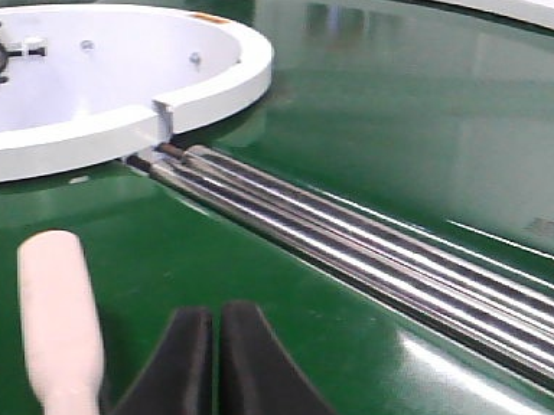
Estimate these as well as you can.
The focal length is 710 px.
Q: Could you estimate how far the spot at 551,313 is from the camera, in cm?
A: 48cm
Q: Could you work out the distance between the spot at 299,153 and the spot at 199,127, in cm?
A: 12cm
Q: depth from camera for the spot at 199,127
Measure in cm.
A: 76cm
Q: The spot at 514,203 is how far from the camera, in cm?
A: 63cm
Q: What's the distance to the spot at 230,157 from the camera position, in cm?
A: 69cm
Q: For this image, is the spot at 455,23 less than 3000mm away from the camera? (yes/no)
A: yes
